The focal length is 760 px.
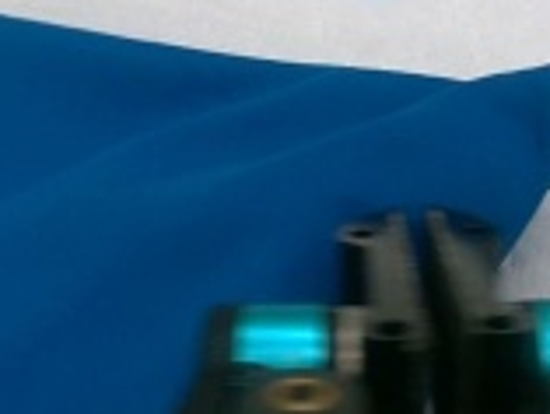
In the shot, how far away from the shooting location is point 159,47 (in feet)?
0.591

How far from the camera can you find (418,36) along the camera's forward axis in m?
0.160

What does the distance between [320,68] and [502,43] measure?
0.121 ft

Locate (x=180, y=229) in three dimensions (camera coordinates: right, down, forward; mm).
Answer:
(-15, 4, 126)

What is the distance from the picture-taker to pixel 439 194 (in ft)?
0.352

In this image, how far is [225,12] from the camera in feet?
0.613

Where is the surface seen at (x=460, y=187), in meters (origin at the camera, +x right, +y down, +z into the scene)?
(0.026, -0.003, 0.107)

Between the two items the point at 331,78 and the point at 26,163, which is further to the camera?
the point at 26,163

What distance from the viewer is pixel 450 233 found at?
96 millimetres

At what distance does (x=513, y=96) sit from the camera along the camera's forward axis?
0.362 ft

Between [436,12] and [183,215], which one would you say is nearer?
[183,215]

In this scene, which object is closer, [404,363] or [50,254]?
[404,363]

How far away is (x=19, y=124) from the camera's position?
0.603 ft

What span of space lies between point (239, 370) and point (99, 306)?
5.4cm

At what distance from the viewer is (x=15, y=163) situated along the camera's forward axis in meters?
0.178

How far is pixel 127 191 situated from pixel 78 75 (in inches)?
2.05

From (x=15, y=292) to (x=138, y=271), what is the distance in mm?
29

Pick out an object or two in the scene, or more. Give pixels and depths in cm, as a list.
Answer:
- cloth [120,317]: 12.4 cm
